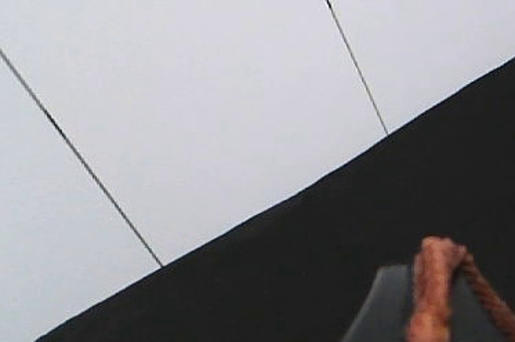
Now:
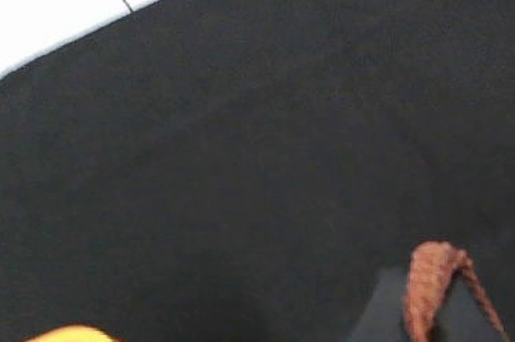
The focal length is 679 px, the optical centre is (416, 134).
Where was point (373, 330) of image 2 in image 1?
on the gripper
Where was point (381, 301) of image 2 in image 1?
on the gripper
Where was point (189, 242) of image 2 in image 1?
out of view
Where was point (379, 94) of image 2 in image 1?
hidden
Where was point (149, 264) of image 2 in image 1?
out of view
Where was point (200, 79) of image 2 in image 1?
[227, 333]
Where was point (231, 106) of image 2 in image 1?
out of view
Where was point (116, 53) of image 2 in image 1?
[146, 310]
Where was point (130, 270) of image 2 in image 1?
out of view
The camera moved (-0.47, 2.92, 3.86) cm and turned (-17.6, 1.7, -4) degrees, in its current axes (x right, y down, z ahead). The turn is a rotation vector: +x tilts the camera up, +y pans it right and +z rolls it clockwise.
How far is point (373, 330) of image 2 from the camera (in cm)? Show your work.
Match in image 1: it moves with the camera, so can't triangulate
Depth by eye ≈ 9.4 cm
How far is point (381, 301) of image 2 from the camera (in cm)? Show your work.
Match in image 1: it moves with the camera, so can't triangulate
Depth by eye ≈ 10.3 cm
